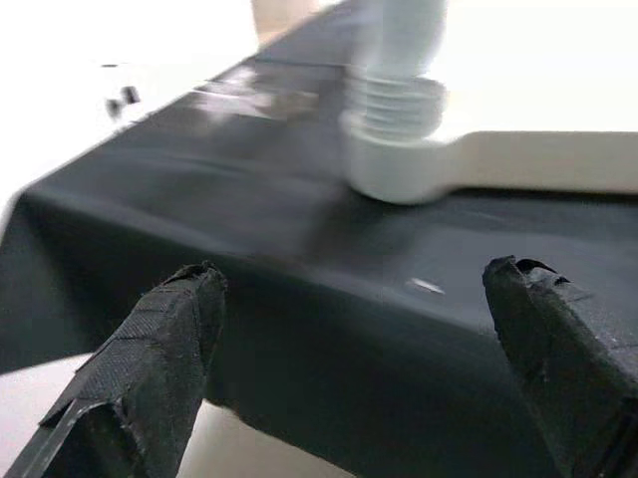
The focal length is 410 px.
farthest of point 134,229 and point 261,278 = point 134,229
point 20,257 to the ribbed corner socket located at 394,139 straight line = 21.6cm
depth order point 622,329 vs the ribbed corner socket located at 394,139 - farther = the ribbed corner socket located at 394,139
distance from camera to point 276,188 = 21.9cm
point 141,415 depth from viewpoint = 6.3cm
